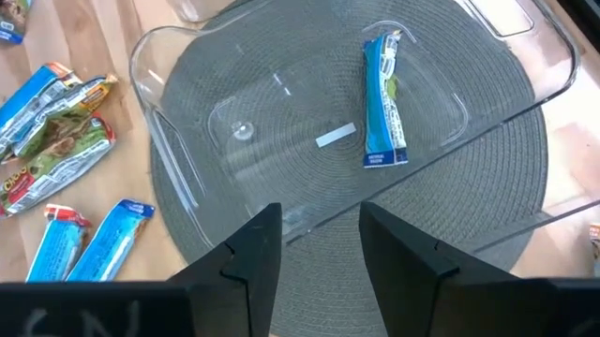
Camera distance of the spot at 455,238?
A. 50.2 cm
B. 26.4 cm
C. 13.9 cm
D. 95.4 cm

B. 26.4 cm

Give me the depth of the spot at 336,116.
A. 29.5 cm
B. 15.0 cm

A. 29.5 cm

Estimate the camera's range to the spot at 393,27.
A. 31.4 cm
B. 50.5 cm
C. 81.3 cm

A. 31.4 cm

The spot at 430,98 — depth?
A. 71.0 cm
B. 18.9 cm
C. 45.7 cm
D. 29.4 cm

D. 29.4 cm

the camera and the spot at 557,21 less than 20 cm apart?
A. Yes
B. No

B. No

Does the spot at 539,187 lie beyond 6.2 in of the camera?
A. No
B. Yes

B. Yes

